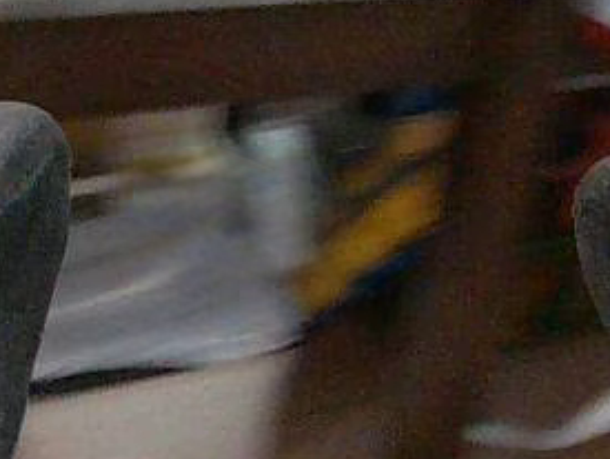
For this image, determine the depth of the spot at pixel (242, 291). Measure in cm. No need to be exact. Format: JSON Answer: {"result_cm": 101}
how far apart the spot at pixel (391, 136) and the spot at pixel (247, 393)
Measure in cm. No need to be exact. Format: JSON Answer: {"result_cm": 33}
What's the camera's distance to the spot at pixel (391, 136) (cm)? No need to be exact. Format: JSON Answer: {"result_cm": 104}
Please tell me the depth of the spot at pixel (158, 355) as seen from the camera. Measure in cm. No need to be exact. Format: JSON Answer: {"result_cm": 93}
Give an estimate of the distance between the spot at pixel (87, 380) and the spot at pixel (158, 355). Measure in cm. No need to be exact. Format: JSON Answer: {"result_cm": 8}
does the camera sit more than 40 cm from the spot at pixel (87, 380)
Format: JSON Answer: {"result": true}
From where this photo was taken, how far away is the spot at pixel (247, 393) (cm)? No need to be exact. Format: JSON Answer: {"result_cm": 104}
